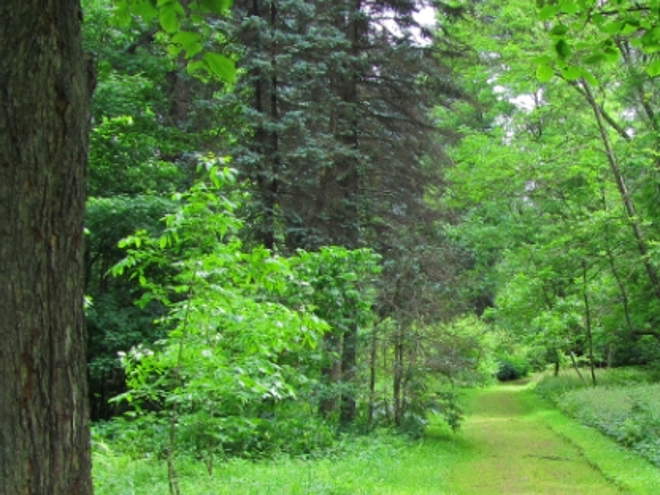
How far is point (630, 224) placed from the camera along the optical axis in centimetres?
2588

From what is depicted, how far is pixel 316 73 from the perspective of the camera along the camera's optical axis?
16.9 metres

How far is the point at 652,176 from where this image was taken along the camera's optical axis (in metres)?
26.4

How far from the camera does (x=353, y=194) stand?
18.1 meters

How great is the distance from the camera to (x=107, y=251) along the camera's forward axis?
17.7 metres

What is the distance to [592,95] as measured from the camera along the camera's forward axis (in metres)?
25.2

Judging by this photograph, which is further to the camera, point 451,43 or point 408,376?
point 451,43

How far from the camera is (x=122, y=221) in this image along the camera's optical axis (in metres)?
16.5

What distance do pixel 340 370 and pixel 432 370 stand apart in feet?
5.81

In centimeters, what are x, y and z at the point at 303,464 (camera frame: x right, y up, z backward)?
(-33, -291, -1154)

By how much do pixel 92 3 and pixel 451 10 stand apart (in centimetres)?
779

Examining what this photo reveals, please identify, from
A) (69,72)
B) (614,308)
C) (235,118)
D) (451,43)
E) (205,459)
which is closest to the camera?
(69,72)

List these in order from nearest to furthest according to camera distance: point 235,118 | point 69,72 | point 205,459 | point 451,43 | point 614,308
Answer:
point 69,72, point 205,459, point 235,118, point 451,43, point 614,308

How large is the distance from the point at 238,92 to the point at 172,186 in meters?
2.12

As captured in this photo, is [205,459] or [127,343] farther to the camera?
[127,343]

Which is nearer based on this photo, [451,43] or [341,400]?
[341,400]

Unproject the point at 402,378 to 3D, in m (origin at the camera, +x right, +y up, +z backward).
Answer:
(1.41, -2.53, -16.41)

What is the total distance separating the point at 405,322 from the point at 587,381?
15.3m

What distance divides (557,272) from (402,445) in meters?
15.6

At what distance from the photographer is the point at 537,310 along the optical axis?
3067 centimetres

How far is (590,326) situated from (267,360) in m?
20.7

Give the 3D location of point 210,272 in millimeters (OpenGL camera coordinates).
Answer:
(-1156, -273, -9007)

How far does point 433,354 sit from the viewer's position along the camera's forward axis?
1653cm
